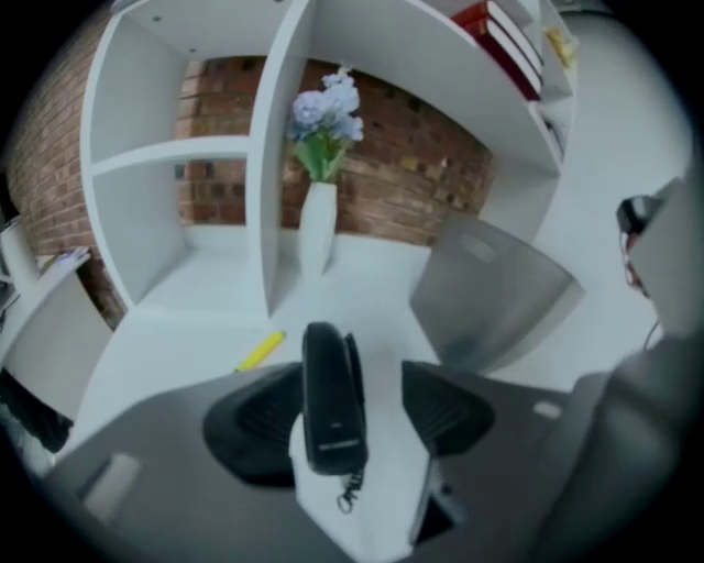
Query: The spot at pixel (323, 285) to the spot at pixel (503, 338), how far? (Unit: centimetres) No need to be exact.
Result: 34
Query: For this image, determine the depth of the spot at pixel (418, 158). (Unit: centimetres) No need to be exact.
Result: 42
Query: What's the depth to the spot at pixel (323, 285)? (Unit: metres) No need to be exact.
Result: 0.37
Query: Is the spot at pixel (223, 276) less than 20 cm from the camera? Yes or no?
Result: no
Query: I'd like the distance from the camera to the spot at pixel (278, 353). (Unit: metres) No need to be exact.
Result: 0.21
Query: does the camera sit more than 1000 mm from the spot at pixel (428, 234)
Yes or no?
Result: no
